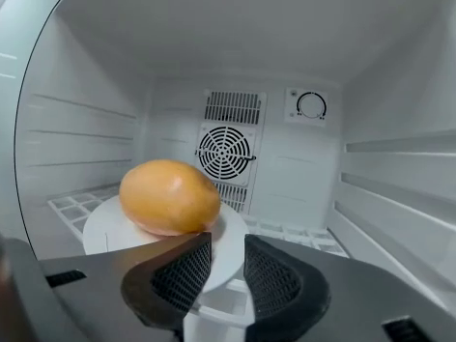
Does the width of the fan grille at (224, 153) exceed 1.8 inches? Yes.
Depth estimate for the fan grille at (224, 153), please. 21.4 centimeters.
